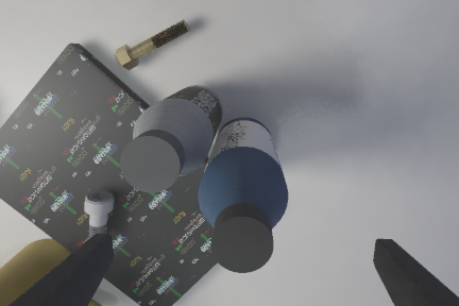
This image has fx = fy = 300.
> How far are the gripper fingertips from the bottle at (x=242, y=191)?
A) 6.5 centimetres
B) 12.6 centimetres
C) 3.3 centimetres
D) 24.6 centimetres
A)
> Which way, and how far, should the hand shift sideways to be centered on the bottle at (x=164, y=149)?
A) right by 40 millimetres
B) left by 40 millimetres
B)
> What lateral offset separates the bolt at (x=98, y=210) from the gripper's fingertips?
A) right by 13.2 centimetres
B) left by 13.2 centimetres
B)
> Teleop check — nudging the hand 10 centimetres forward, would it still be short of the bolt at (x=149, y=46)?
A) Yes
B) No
A)
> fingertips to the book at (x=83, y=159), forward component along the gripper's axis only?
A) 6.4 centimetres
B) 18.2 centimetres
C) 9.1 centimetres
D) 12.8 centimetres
B)
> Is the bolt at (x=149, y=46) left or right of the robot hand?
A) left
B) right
A)
